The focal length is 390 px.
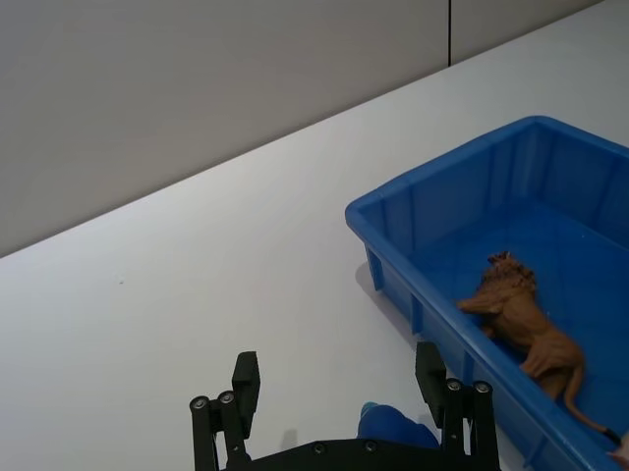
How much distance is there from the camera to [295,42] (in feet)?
1.489

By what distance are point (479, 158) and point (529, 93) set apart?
0.246 meters

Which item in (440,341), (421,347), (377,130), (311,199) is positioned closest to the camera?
(421,347)

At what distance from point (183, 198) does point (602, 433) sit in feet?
1.305

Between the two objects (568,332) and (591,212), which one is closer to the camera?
(568,332)

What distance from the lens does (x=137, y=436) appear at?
0.244 meters

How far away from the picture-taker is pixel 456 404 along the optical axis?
14.7 cm

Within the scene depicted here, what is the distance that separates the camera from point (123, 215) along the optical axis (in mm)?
426

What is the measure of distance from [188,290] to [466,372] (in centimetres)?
22.7

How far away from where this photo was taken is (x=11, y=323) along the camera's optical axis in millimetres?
334

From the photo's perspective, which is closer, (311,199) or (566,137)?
(566,137)

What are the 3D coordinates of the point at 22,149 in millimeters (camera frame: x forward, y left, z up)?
(386, 297, 81)

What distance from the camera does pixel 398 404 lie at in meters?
0.229

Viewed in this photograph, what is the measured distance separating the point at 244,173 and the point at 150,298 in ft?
0.587

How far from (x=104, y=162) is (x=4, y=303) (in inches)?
6.69

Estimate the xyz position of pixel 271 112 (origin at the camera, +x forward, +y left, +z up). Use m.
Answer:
(0.487, 0.056, 0.148)

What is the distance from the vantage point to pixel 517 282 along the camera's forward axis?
0.735ft

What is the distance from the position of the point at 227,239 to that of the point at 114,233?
0.135 m

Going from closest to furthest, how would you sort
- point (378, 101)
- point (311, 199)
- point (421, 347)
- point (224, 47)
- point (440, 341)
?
1. point (421, 347)
2. point (440, 341)
3. point (311, 199)
4. point (224, 47)
5. point (378, 101)

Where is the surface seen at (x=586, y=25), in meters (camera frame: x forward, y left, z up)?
(0.560, -0.394, 0.299)

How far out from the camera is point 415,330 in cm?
24.6

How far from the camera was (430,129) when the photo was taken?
43.8 centimetres

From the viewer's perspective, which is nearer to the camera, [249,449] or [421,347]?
[421,347]
